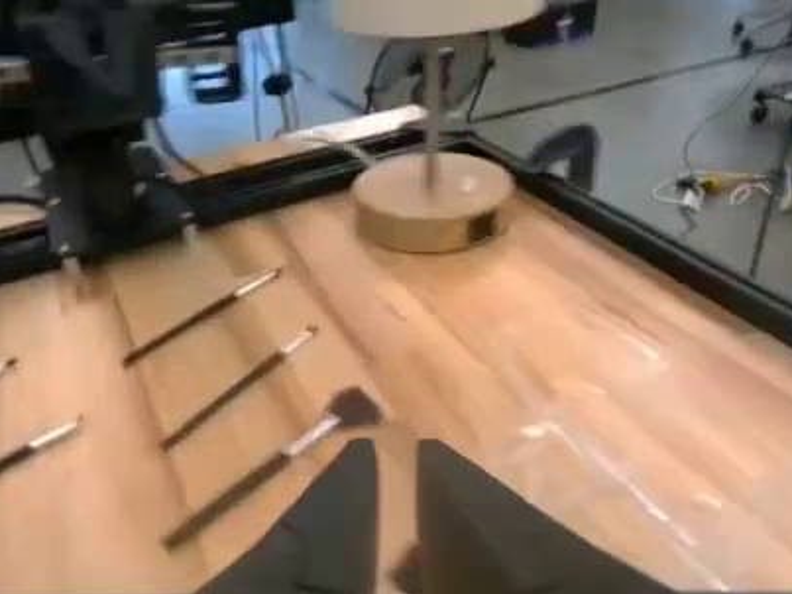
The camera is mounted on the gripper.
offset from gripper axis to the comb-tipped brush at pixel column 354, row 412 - 0.002 m to the left / 0.113 m down
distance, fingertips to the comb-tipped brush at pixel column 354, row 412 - 0.283 m
